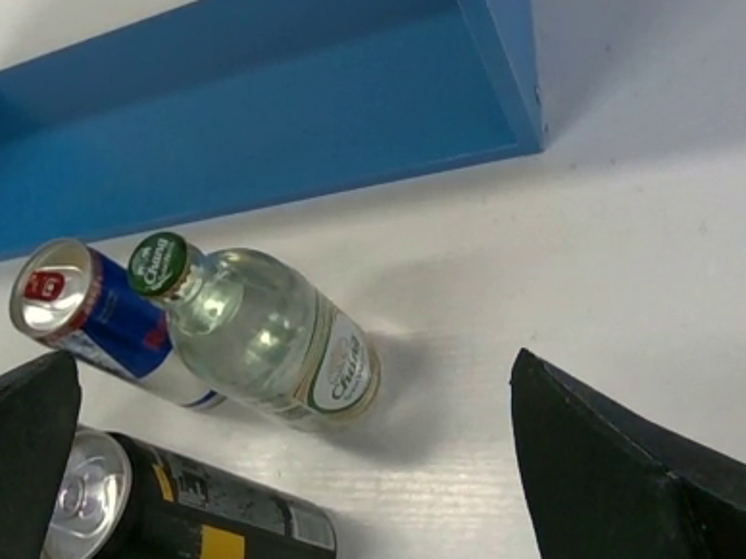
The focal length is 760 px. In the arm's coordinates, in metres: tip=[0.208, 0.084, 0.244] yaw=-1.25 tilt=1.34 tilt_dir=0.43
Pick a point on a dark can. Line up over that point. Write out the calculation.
Dark can: pixel (150, 519)
Where the gripper would land: (551, 523)
Gap right in the image: about -0.117 m
Gap up in the image: about -0.009 m
Image right, in the arm's axes = (cos(yaw), sin(yaw)) = (cos(-1.25), sin(-1.25)) = (0.315, -0.949)
Image up, in the arm's axes = (-sin(yaw), cos(yaw)) = (0.949, 0.315)
Move = gap right * image right + gap up * image up = -0.117 * (0.315, -0.949) + (-0.009) * (0.949, 0.315) = (-0.045, 0.108) m
Target = tip + move = (0.208, 0.084) + (-0.045, 0.108) = (0.163, 0.192) m
Length of the move = sqrt((-0.045)^2 + 0.108^2) = 0.117 m
Already lined up (within 0.02 m)? 0.117 >= 0.02, so no
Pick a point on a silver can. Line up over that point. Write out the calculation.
Silver can: pixel (77, 304)
Where the gripper would land: (551, 523)
Gap right in the image: about -0.176 m
Gap up in the image: about 0.091 m
Image right, in the arm's axes = (cos(yaw), sin(yaw)) = (cos(-1.25), sin(-1.25)) = (0.315, -0.949)
Image up, in the arm's axes = (-sin(yaw), cos(yaw)) = (0.949, 0.315)
Move = gap right * image right + gap up * image up = -0.176 * (0.315, -0.949) + 0.091 * (0.949, 0.315) = (0.031, 0.196) m
Target = tip + move = (0.208, 0.084) + (0.031, 0.196) = (0.239, 0.280) m
Length of the move = sqrt(0.031^2 + 0.196^2) = 0.198 m
Already lined up (within 0.02 m)? 0.198 >= 0.02, so no
